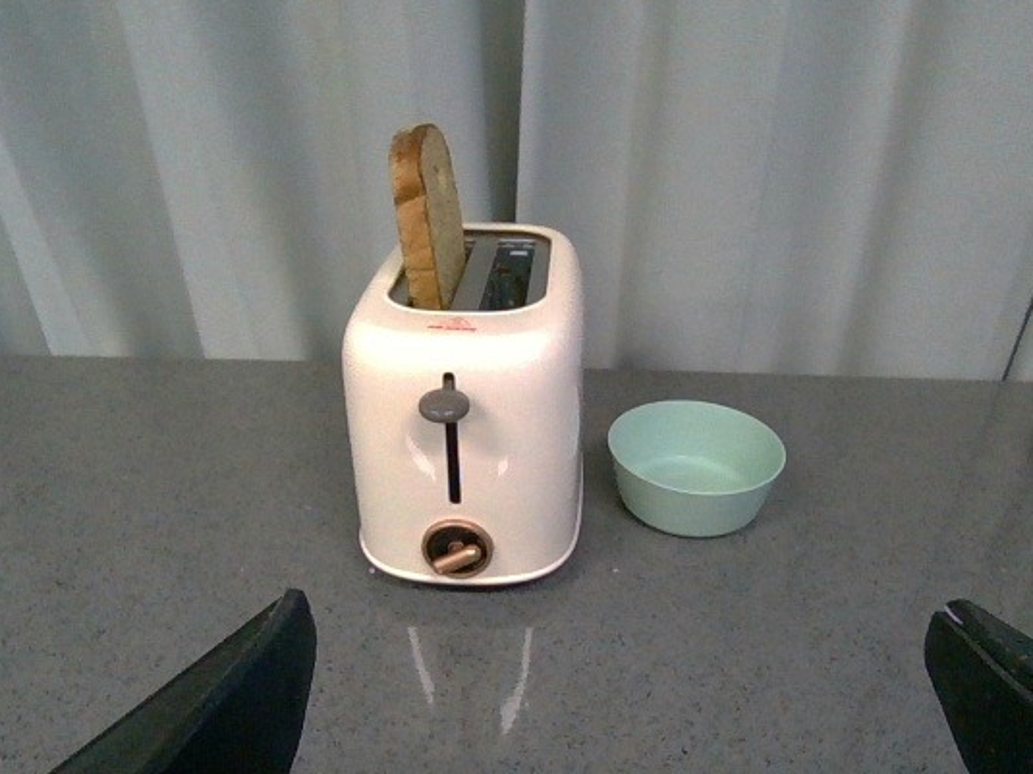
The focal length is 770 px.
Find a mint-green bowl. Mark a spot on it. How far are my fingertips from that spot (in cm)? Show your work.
Where the fingertips would meet: at (613, 623), depth: about 10.2 cm
Mint-green bowl: at (697, 464), depth: about 58.0 cm
Ahead = object depth - fingertip depth = 58.0 - 10.2 = 47.8 cm
Right of the fingertips: about 10.5 cm
Down from the fingertips: about -1.9 cm
Total distance = sqrt(ahead^2 + right^2 + down^2) = sqrt(47.8^2 + 10.5^2 + (-1.9)^2) = 49.0 cm
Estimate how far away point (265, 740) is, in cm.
8.7
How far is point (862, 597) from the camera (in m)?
0.464
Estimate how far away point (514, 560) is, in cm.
43.6
